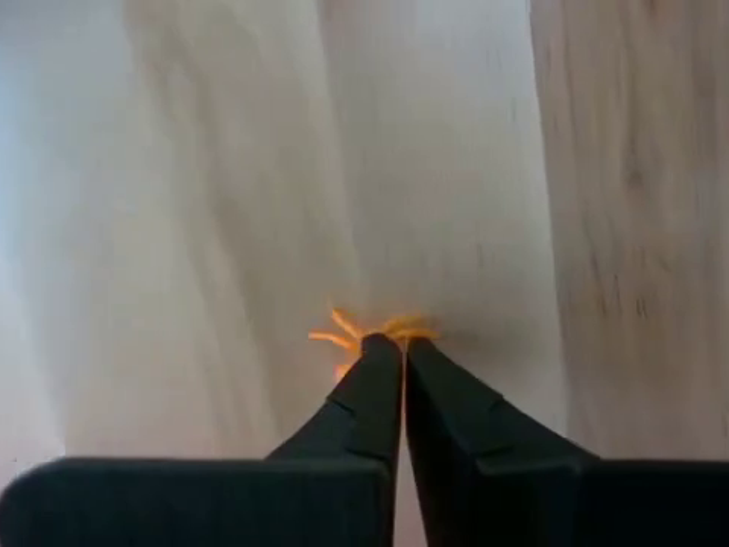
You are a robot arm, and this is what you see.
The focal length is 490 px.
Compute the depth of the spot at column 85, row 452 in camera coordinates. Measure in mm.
133 millimeters or so.

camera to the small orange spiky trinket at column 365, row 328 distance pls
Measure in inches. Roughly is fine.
It's roughly 5 inches from the lens.

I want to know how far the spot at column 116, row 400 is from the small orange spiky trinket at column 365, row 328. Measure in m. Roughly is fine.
Best guess: 0.07 meters.

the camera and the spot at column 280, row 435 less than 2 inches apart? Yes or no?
no

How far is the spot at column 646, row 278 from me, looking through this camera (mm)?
Maybe 106 millimeters.

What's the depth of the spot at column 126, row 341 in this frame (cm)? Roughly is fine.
Roughly 12 centimeters.

